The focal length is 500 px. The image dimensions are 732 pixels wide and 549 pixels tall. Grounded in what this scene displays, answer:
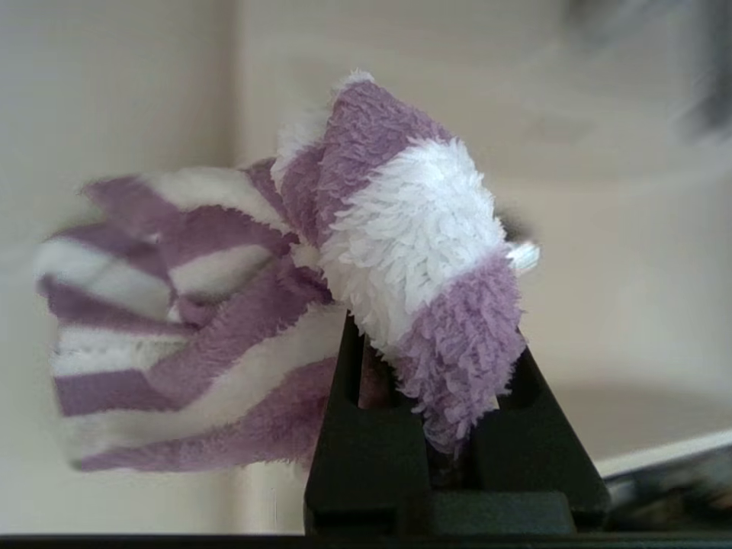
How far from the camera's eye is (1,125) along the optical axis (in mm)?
295

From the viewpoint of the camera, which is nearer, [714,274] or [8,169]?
[8,169]

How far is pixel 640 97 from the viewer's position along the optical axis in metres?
0.479

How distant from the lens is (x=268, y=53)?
1.095ft

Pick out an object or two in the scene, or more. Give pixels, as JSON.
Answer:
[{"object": "towel", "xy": [404, 229]}]

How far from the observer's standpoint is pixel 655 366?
2.013ft

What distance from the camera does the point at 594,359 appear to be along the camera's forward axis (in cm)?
57.8

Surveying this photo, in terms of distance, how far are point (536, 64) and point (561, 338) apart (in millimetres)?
298

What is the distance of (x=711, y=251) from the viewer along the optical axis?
597 millimetres

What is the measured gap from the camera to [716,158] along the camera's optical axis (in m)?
0.561

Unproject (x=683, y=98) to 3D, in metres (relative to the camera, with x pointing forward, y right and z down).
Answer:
(0.512, 0.334, -0.185)

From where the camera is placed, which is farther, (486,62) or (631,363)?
(631,363)

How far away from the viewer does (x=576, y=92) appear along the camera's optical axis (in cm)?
44.5

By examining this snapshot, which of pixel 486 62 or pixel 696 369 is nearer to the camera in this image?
pixel 486 62

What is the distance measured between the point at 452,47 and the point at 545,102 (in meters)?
0.102

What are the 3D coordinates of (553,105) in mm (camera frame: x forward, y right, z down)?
(440, 167, -151)

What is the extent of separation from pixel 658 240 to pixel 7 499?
2.208ft

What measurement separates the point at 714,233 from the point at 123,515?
2.195 feet
